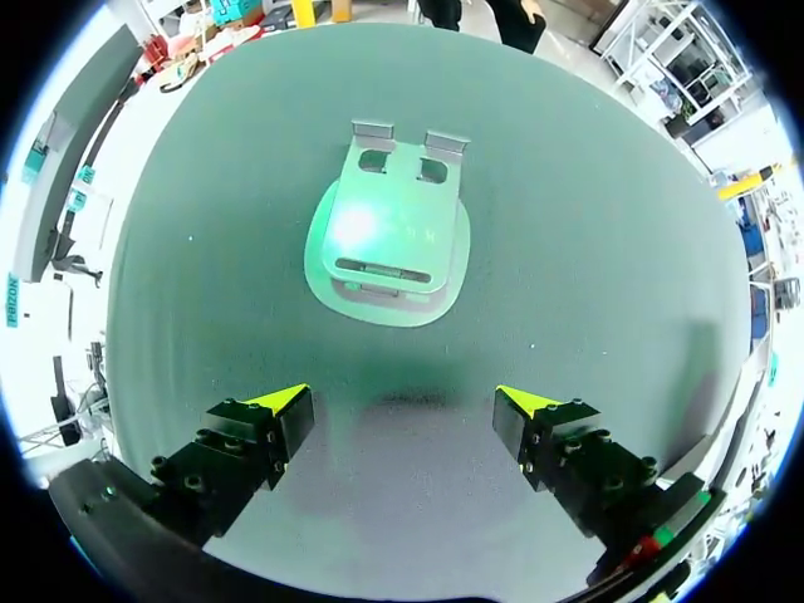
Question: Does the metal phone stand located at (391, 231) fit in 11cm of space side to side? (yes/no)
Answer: yes

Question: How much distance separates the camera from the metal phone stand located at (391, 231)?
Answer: 11.4cm

